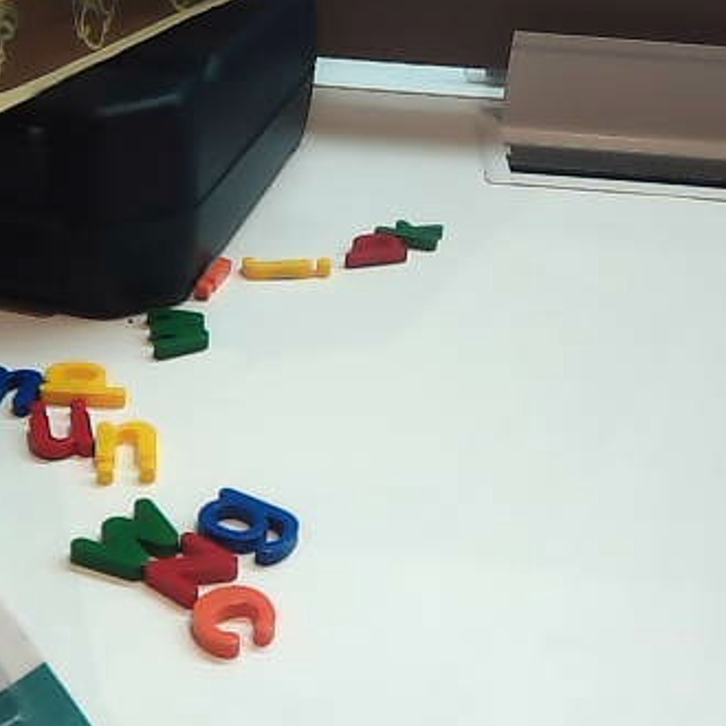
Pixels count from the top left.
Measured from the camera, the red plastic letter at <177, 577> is 0.29 meters away.
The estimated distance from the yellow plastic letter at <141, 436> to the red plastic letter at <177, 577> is 0.07 meters.
